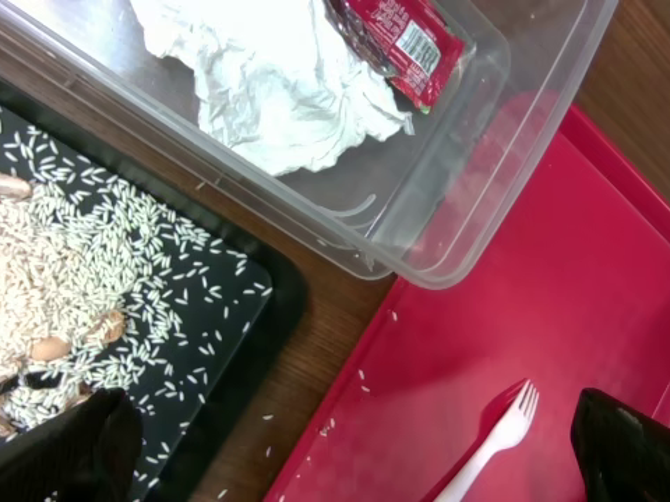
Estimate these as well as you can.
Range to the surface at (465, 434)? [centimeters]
It's roughly 31.8 cm from the lens.
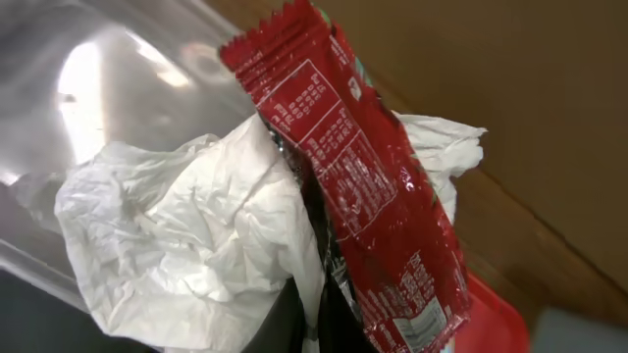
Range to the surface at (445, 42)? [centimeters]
It's roughly 28.2 cm from the lens.
